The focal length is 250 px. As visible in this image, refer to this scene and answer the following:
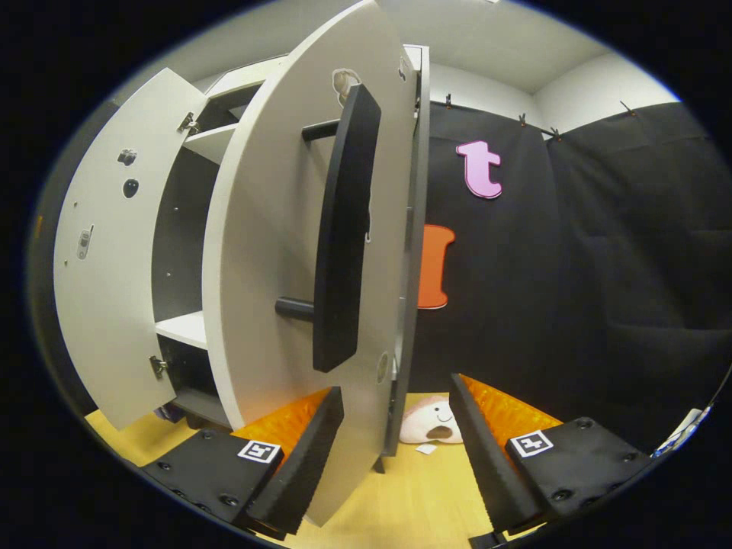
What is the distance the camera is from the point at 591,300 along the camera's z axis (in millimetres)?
617

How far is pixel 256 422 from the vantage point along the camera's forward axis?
3.52 inches

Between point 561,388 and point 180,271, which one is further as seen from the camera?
point 561,388

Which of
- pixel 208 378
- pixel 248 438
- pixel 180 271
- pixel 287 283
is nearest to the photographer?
pixel 248 438

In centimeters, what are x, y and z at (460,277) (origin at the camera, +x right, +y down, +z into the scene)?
(31.4, 0.9, 77.1)

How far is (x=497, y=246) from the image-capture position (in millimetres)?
769

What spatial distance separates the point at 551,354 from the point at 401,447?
2.405ft

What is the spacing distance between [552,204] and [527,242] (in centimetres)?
25.8

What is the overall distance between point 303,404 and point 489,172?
0.99m

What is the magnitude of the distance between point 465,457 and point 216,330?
673mm

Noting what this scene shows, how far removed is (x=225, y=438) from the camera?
64 millimetres

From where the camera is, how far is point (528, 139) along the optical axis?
77.2cm

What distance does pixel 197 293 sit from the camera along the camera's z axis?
51.0 centimetres

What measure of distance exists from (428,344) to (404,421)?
331mm

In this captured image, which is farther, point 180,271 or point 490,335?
point 490,335

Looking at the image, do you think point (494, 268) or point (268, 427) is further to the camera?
point (494, 268)

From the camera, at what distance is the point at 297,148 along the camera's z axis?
0.12 meters

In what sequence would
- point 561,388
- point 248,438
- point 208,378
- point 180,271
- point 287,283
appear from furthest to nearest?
1. point 561,388
2. point 208,378
3. point 180,271
4. point 287,283
5. point 248,438

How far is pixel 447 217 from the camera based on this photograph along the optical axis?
774 millimetres

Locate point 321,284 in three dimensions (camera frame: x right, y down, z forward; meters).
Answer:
(-0.019, 0.005, 0.101)

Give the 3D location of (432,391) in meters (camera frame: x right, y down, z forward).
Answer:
(0.236, 0.487, 0.772)

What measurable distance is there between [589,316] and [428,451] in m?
0.79

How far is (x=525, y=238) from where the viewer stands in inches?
30.13
